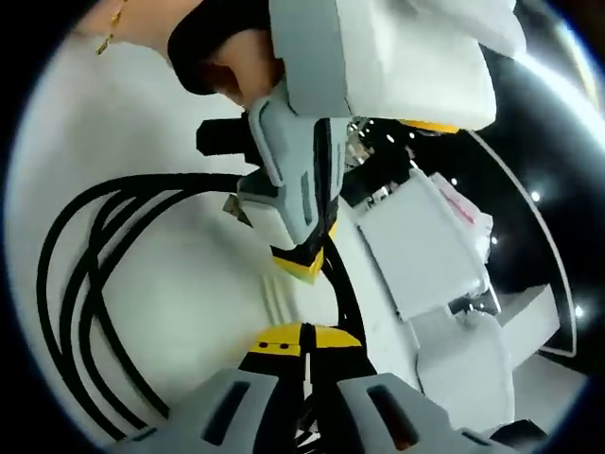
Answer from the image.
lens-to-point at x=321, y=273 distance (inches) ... 8
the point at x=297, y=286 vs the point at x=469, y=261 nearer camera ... point at x=297, y=286
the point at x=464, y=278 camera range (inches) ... 15
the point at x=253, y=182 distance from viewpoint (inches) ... 3
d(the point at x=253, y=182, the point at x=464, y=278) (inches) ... 21
